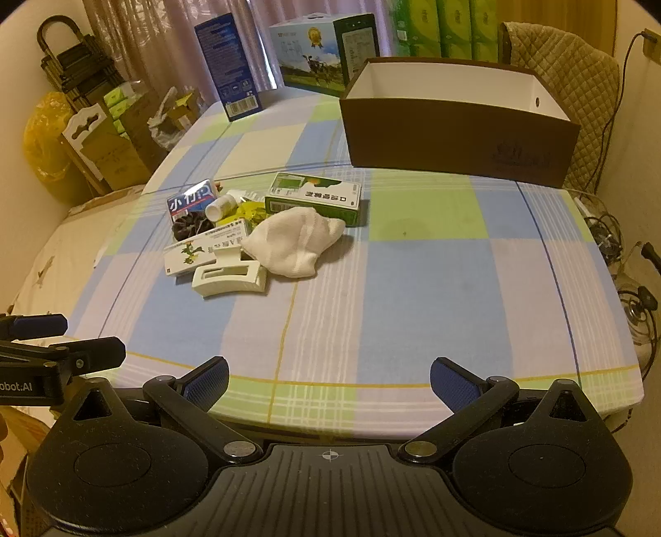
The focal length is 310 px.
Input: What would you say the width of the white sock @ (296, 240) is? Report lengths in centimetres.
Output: about 7.4 cm
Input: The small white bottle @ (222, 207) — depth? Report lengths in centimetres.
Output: about 39.9 cm
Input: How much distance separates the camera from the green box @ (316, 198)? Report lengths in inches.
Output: about 14.5 in
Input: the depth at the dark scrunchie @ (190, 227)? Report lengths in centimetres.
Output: about 41.1 cm
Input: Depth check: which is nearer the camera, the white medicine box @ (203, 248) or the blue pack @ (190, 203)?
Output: the white medicine box
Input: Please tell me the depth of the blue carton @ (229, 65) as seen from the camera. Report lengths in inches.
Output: about 22.0 in
